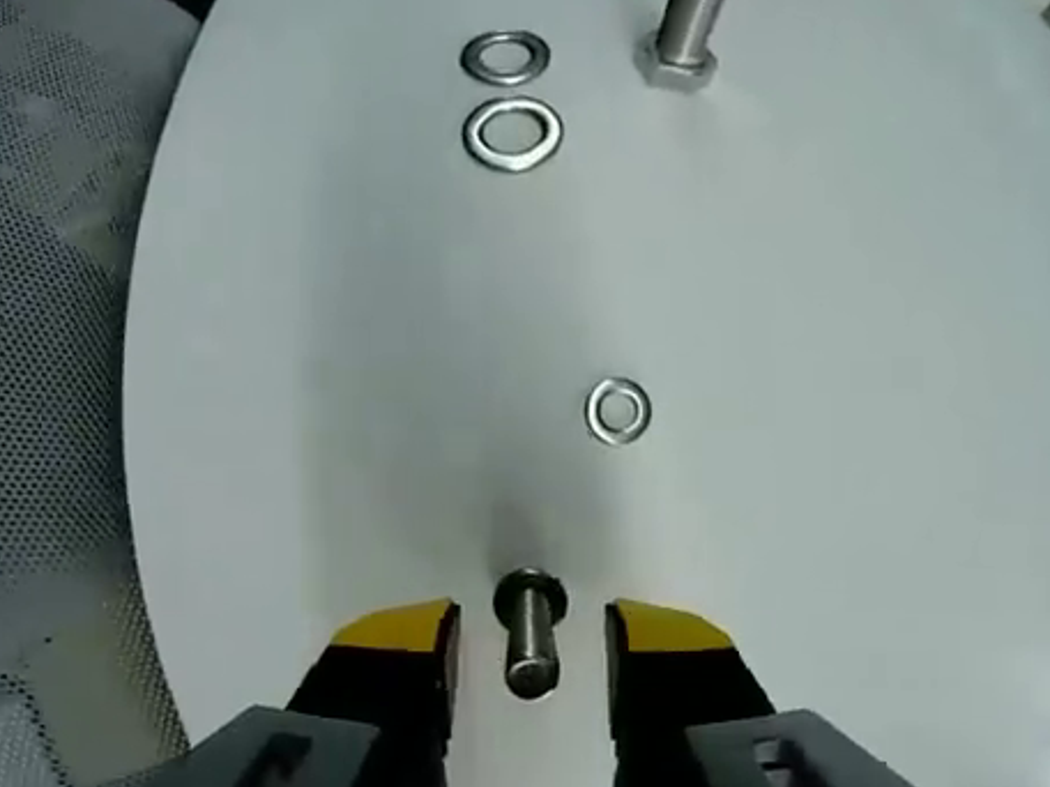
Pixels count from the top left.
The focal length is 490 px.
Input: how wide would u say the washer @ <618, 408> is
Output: 0.8 inches.
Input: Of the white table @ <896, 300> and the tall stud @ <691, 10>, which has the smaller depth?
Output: The tall stud.
